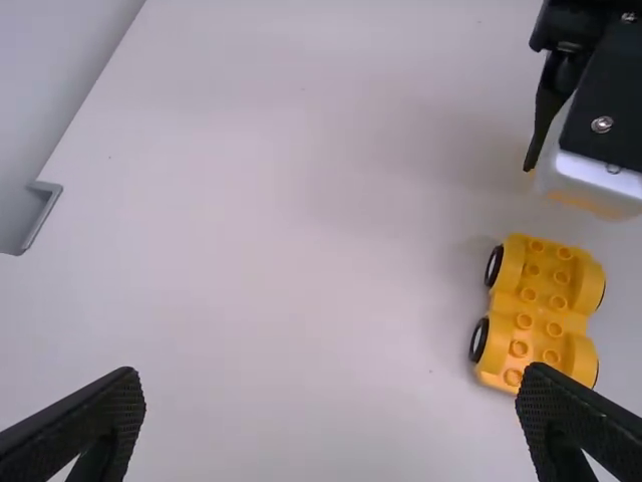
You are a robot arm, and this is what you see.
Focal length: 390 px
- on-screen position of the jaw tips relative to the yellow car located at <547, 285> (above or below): Below.
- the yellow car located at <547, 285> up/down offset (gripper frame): Down: 0.051 m.
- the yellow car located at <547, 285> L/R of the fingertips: Right.
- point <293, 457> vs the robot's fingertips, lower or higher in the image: Lower.
